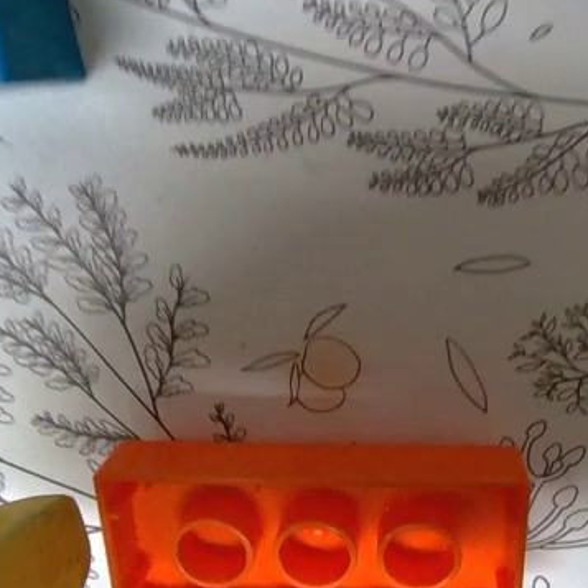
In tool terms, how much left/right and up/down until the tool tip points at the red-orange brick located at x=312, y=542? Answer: 0.013 meters to the left / 0.011 meters down
